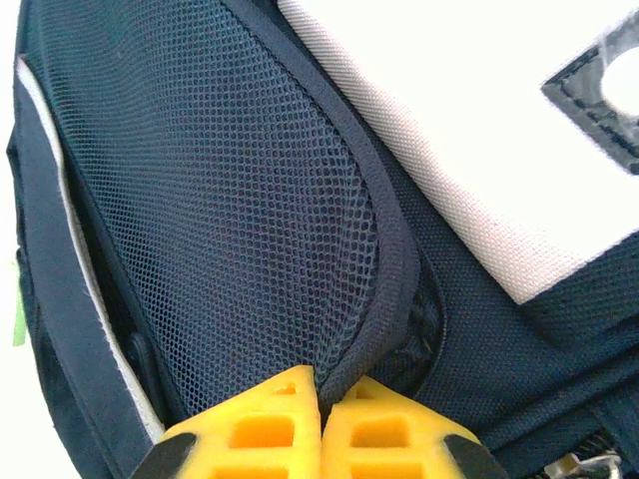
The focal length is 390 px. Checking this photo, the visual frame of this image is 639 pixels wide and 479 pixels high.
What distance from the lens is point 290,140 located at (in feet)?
0.33

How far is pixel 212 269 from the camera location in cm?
11.5

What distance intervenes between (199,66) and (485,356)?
11.7 centimetres

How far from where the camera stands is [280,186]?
10.3cm

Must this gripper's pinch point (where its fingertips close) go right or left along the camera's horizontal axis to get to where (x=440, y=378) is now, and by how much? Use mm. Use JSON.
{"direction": "right", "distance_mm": 33}

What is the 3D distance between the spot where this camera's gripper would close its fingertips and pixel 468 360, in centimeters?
4.4

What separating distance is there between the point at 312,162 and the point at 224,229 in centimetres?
3.3

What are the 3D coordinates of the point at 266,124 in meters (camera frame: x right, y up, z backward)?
(-0.015, 0.031, -0.105)

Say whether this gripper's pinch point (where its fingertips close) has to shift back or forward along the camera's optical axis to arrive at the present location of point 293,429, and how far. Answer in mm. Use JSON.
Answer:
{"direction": "back", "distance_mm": 26}

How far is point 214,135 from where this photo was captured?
4.41 inches

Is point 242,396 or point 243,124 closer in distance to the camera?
point 242,396

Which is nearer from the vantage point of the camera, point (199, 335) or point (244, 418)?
point (244, 418)

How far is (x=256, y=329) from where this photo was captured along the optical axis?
0.11 metres

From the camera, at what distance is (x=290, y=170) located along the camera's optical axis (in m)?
0.10

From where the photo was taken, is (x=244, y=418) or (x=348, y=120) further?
(x=348, y=120)

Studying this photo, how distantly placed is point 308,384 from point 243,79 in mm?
82

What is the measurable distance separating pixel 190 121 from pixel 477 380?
0.11 meters

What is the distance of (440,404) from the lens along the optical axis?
0.11m

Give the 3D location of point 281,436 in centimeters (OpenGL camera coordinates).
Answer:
(-0.7, -3.6, -7.0)

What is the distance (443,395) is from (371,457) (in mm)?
61

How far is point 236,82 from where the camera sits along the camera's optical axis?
0.11 meters

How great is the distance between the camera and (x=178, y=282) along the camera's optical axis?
0.12 meters

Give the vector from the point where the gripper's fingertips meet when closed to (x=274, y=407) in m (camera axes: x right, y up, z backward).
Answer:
(-0.010, 0.004, 0.021)

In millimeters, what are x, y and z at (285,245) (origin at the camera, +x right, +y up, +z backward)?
(-9, -2, -103)
